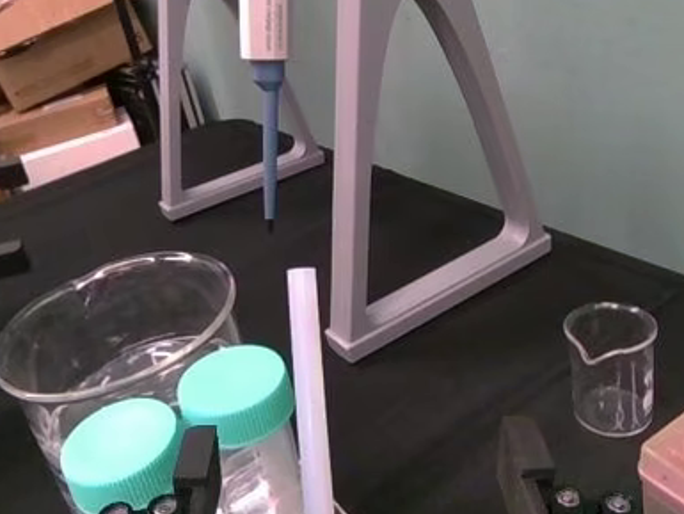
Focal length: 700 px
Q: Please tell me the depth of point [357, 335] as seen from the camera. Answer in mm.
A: 404 mm
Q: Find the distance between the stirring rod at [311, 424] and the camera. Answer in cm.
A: 16.1 cm
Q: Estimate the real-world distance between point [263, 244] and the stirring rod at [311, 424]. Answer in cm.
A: 40.1 cm
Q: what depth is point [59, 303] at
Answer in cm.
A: 29.6 cm
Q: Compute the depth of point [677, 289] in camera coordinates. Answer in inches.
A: 16.1 in
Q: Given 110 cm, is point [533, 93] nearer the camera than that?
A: Yep
